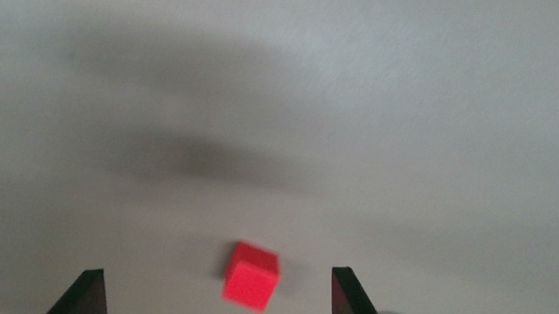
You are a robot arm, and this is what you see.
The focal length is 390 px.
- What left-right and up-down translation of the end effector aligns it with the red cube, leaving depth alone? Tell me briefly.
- Go 18 mm to the right and 60 mm down.
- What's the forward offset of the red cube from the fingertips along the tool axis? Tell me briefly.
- Still 118 mm.
